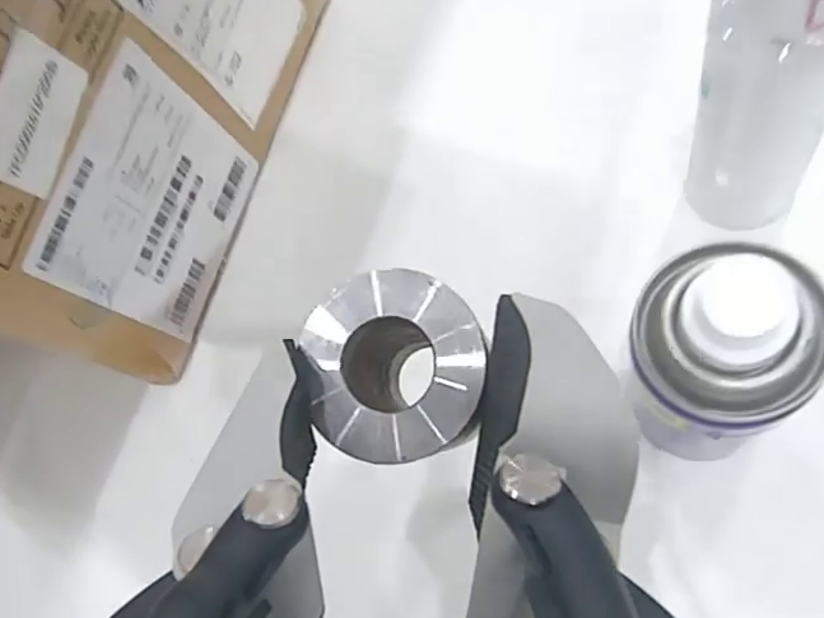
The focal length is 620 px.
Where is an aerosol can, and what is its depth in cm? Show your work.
Location: (730, 375)
Edges: (672, 260), (774, 425)
Apparent size = √((774 - 672)² + (425 - 260)²) = 194 px
Real size ≈ 4.3 cm
Depth = focal length × real size / apparent size = 620 × 4.3 / 194 = 13.7 cm
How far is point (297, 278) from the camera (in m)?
0.304
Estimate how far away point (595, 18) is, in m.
0.279
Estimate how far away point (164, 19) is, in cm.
24.6
